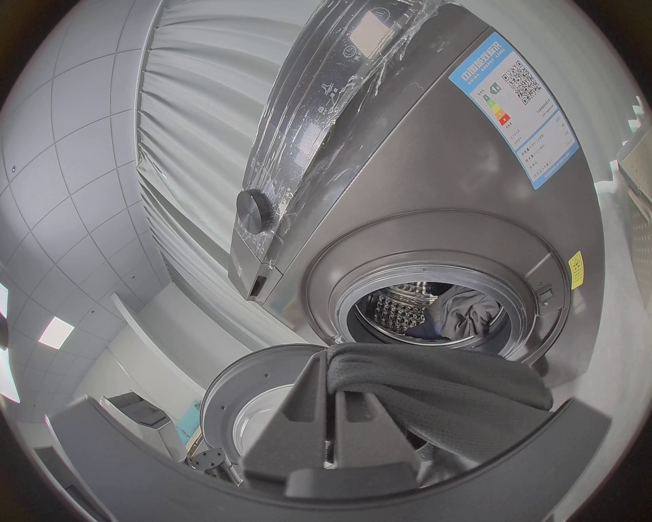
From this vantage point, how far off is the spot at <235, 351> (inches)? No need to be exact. 130
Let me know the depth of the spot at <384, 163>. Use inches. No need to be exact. 5
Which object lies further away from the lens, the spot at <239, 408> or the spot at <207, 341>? spot at <207, 341>
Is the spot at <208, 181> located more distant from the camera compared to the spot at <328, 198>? Yes
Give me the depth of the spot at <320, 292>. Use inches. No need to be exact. 12
